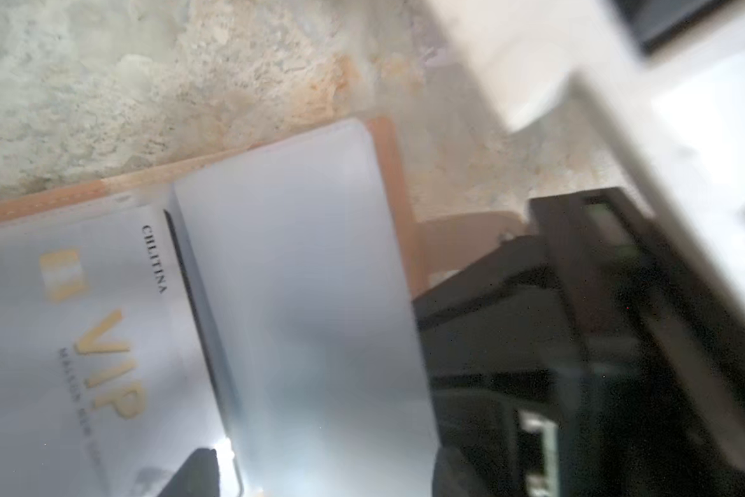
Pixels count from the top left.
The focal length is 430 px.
the pale VIP credit card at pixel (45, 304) forward distance from tips along the gripper's axis (centimetres) = 3.0
the pale VIP credit card horizontal offset from tool tip (centimetres) = 7.2 to the left
Up/down (gripper camera) from the gripper's centerline to the pale VIP credit card = up
